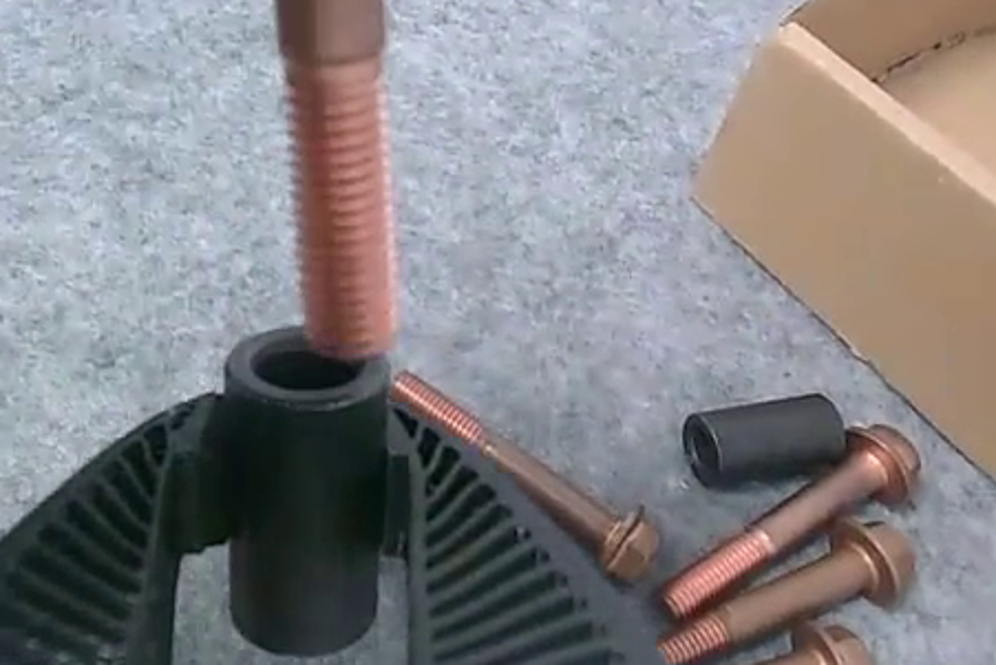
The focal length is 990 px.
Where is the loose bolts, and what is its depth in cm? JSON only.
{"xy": [780, 582], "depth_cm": 22.7}
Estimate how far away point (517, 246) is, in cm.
28.9
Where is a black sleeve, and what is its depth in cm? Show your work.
Position in the image: (305, 568)
Opposite edges: (217, 490), (387, 495)
Size in pixels = √((387 − 217)² + (495 − 490)²) = 170 px
Real size ≈ 2.1 cm
Distance = focal length × real size / size in pixels = 990 × 2.1 / 170 = 12.2 cm
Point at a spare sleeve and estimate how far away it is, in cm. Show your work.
Position in the image: (765, 438)
Opposite edges: (760, 403), (772, 482)
Size in pixels = √((772 − 760)² + (482 − 403)²) = 80 px
Real size ≈ 1.9 cm
Distance = focal length × real size / size in pixels = 990 × 1.9 / 80 = 23.5 cm
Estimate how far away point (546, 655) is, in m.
0.088
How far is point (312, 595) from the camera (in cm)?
12.7
